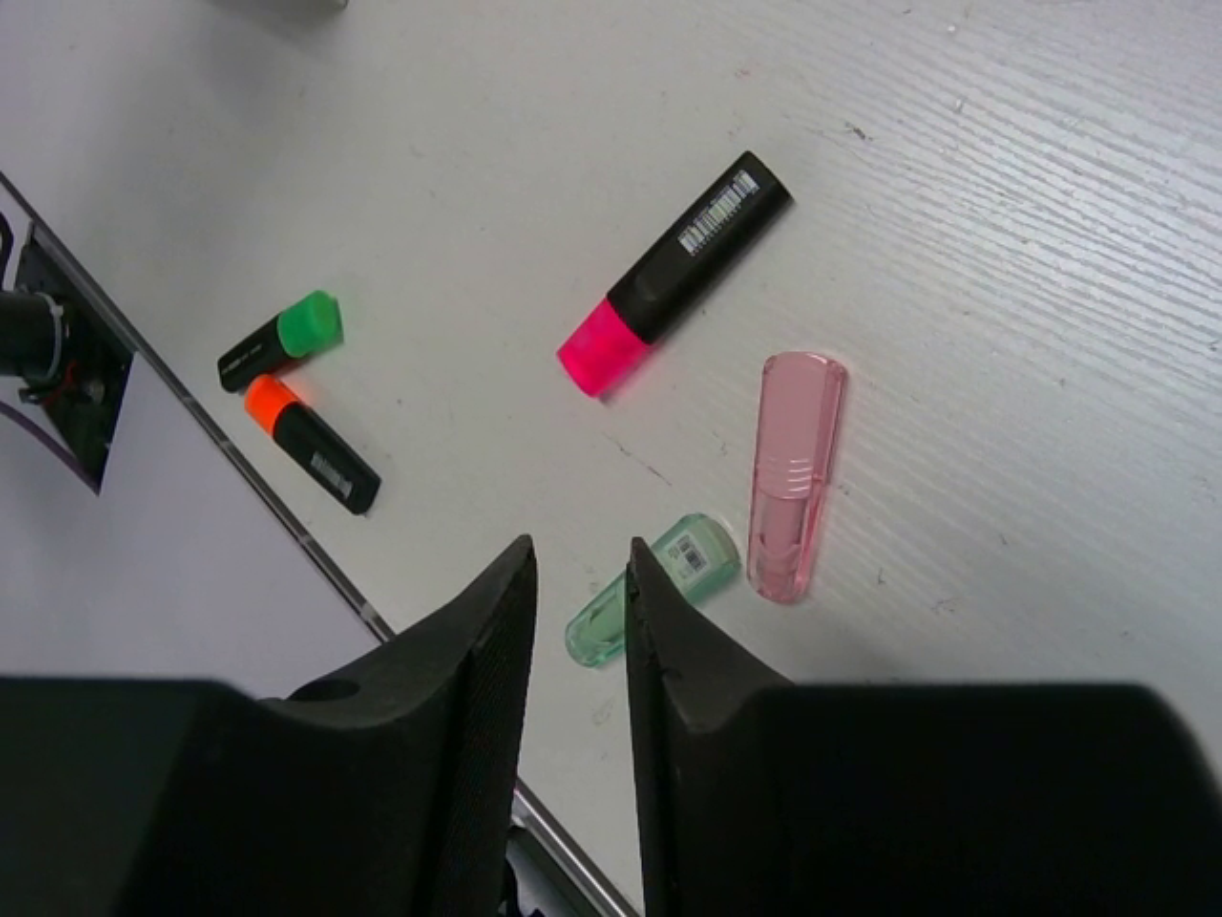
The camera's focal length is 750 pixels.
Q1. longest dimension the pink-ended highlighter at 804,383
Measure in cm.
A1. about 8.3 centimetres

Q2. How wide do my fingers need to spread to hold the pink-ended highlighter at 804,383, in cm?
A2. about 2.4 centimetres

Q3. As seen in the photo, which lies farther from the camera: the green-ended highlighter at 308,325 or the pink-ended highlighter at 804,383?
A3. the green-ended highlighter

